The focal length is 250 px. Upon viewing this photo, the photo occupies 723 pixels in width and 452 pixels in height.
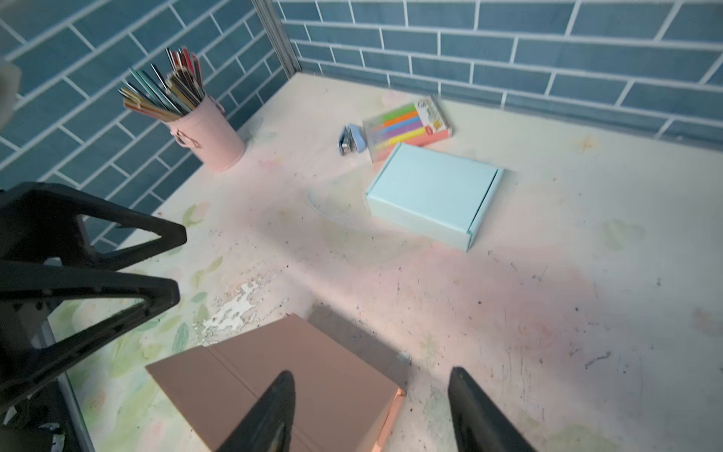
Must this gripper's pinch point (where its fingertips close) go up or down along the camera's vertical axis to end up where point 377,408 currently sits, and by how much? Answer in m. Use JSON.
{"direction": "down", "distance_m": 0.081}

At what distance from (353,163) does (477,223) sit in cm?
24.7

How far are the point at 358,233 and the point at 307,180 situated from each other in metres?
0.157

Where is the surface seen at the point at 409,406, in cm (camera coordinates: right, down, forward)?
(4.3, 16.6, 26.6)

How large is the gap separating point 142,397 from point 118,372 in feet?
0.224

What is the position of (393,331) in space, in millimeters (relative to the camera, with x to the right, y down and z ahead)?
(31, 107, 305)

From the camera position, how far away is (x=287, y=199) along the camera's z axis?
457 mm

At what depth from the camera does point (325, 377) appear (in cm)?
22.2

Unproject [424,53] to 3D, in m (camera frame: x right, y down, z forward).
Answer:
(0.109, -0.325, 0.483)

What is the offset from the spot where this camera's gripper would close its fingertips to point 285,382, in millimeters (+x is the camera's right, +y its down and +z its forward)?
(-27, -4, -9)

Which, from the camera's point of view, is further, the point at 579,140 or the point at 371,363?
the point at 579,140

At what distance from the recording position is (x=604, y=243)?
0.974 feet

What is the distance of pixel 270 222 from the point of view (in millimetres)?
439

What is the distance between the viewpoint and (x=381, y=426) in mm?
227

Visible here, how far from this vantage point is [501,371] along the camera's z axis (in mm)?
262

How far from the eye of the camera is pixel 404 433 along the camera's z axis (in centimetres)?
25.6

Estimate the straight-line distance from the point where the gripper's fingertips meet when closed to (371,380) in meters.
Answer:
0.163

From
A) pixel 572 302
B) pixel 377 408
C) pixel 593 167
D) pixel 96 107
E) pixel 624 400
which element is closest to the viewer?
pixel 377 408

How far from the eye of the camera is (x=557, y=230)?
317 millimetres

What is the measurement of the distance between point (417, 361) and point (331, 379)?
0.108 metres

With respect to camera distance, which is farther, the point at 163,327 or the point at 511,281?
the point at 163,327

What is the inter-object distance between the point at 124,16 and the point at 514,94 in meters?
0.696

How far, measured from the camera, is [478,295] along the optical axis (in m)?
0.302

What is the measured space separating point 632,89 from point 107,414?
32.41 inches

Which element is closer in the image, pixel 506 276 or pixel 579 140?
pixel 506 276

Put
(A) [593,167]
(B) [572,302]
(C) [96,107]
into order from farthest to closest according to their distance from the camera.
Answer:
(C) [96,107] > (A) [593,167] > (B) [572,302]

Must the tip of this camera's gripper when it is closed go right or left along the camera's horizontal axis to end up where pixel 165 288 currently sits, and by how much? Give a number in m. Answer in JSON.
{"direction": "left", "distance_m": 0.113}
